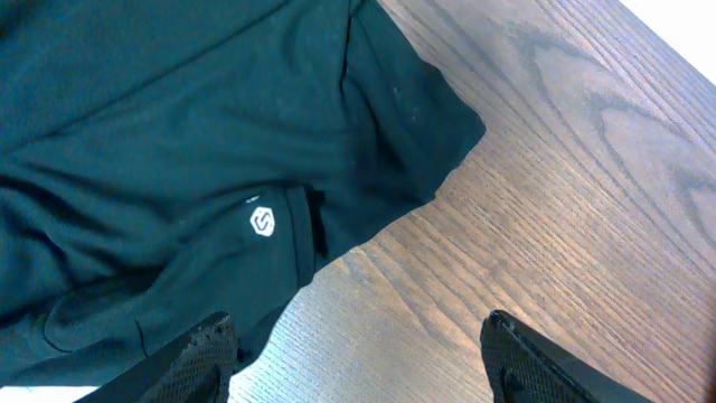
The axial distance from the jaws to the dark garment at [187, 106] is 20 cm.
The axial distance from the jaws to the small white logo is 14 cm.
For a straight-on approach to the dark garment, shift the end effector 13 cm to the left and 2 cm up.
The off-center distance of the small white logo from the gripper centerline is 7 cm to the left.
